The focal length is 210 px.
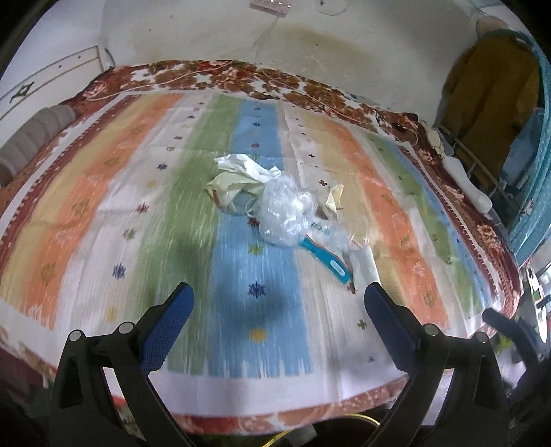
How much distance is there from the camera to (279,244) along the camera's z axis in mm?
294

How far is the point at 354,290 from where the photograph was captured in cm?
29.4

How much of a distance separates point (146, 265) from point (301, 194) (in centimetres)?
24.0

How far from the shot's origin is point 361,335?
246 mm

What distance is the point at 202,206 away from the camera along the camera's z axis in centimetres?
32.1

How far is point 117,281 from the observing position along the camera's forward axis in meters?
0.206

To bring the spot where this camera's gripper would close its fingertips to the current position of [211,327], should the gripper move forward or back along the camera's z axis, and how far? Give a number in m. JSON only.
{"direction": "forward", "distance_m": 0.083}

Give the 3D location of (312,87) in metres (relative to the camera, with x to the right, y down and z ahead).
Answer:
(0.165, -0.688, 0.870)

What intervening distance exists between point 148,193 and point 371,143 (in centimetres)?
77.1

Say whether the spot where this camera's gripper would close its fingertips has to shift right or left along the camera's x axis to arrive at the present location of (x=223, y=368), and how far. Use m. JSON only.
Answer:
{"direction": "left", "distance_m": 0.060}

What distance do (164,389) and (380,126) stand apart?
46.75 inches

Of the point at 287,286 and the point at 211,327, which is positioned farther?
the point at 287,286

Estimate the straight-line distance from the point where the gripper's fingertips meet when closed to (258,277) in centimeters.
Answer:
14.6

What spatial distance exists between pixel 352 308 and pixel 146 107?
2.555ft

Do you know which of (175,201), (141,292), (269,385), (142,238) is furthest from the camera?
(175,201)

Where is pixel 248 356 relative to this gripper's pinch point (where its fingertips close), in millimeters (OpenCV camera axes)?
(-34, 109, 73)

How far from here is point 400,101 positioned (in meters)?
0.958

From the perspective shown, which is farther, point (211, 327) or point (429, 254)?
point (429, 254)

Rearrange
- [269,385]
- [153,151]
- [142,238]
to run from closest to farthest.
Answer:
[269,385] < [142,238] < [153,151]

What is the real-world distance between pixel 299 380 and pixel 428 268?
36.5 cm

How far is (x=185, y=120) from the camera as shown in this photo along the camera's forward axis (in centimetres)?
48.7

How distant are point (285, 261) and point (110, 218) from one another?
0.284 m

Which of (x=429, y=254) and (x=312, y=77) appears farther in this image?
(x=312, y=77)

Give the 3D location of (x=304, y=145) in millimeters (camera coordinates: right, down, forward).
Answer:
(67, -218, 532)

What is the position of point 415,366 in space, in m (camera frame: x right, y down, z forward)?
(0.050, 0.051, 0.053)

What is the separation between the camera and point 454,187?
29.91 inches

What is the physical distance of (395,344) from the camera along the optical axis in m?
0.071
